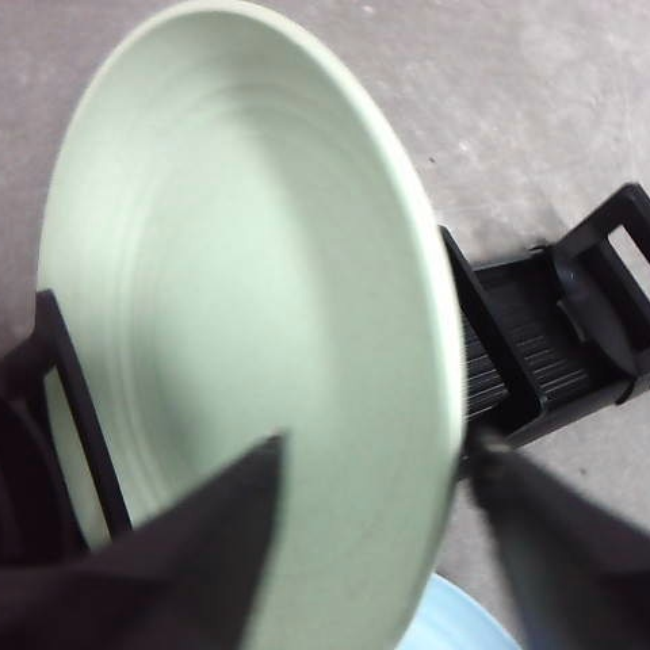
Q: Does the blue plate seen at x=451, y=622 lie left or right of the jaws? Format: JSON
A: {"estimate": "right"}
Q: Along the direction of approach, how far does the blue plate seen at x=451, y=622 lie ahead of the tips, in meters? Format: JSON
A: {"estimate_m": 0.099}
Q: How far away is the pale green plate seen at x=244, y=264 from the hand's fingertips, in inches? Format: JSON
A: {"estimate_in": 3.7}
